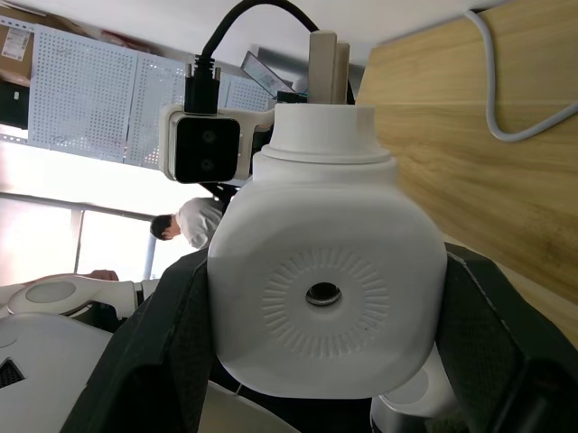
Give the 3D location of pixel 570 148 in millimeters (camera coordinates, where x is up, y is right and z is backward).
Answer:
(56, 225, -277)

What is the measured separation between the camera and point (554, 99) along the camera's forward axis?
0.30m

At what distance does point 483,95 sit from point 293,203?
1.270 feet

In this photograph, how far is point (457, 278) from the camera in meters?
0.08

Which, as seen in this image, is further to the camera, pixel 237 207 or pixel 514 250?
pixel 514 250

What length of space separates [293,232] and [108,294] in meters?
0.32

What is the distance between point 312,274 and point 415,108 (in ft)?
1.58

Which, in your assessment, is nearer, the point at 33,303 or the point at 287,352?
the point at 287,352

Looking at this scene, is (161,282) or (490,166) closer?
(161,282)

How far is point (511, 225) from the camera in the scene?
0.32 m

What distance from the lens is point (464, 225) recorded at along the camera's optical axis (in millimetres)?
373

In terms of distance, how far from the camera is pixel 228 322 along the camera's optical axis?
0.09 meters

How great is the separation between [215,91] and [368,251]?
7.16 inches

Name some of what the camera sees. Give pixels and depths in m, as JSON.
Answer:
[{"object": "heater", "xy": [327, 289], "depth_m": 0.086}]

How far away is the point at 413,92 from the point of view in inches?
20.03

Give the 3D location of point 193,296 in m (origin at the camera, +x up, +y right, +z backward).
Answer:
(-0.017, -0.020, -0.075)

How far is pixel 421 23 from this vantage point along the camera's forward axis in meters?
0.49

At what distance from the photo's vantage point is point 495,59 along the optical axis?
1.204 ft
